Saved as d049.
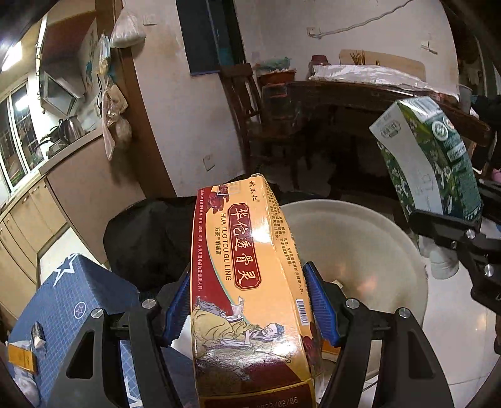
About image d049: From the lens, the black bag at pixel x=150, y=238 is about 71.8 centimeters away.
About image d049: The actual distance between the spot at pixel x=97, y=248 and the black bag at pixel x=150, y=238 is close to 52.4 centimeters.
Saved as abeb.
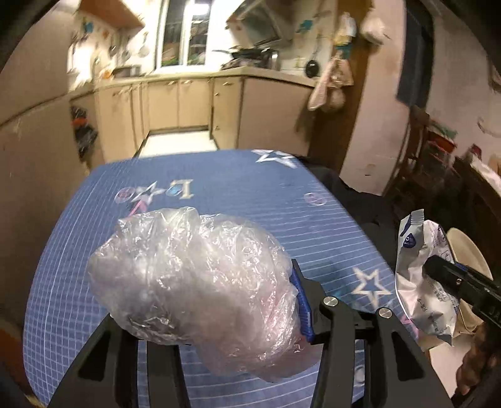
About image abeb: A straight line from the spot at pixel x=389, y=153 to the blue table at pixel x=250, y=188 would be 131.9 centimeters long.
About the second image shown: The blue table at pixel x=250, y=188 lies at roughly 38.6 centimeters from the camera.
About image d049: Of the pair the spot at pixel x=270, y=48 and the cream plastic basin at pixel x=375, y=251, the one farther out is the spot at pixel x=270, y=48.
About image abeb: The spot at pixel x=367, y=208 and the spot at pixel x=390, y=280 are 92.9 centimeters apart.
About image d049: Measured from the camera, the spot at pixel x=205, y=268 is 10.4 centimeters away.
